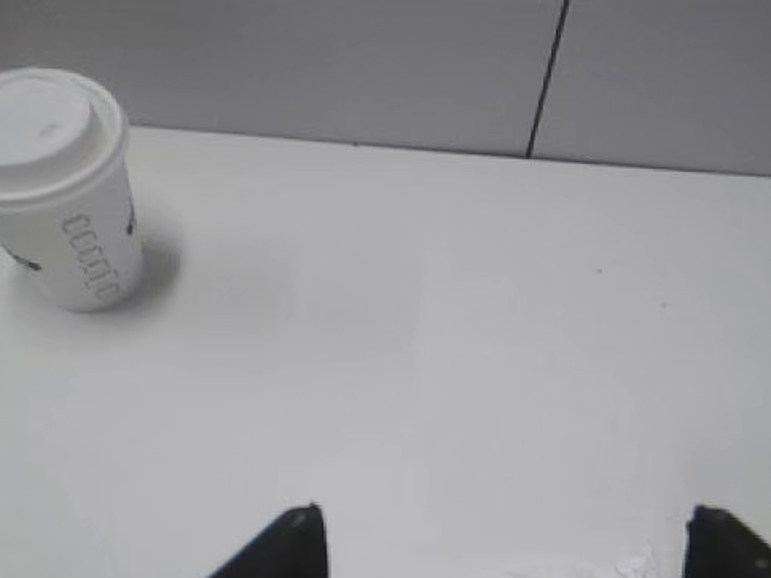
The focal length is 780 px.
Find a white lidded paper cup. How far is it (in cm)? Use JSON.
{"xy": [61, 188], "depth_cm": 36.4}
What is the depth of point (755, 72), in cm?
52.3
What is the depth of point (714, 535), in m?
0.105
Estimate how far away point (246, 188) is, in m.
0.529
